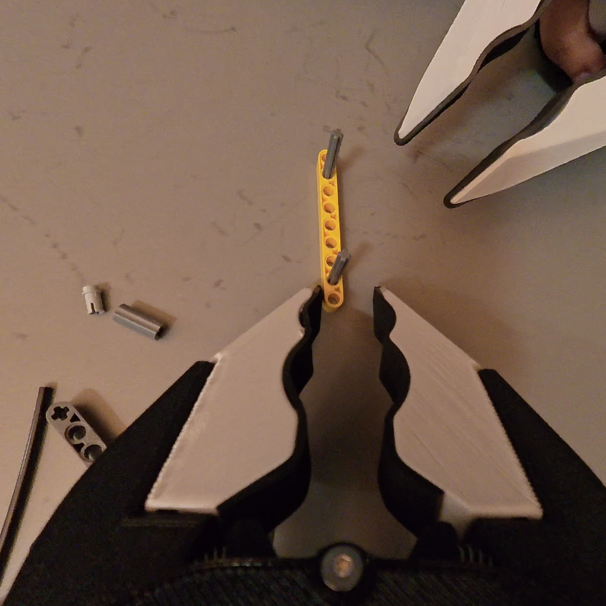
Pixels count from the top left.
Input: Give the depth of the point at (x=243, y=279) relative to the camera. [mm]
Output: about 155 mm
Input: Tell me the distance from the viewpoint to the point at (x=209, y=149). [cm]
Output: about 17.2 cm
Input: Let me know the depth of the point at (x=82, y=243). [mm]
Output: about 154 mm
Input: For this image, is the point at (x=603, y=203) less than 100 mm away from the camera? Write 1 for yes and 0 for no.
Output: 0
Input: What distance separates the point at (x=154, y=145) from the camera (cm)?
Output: about 17.0 cm
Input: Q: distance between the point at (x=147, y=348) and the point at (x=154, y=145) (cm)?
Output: about 8.6 cm
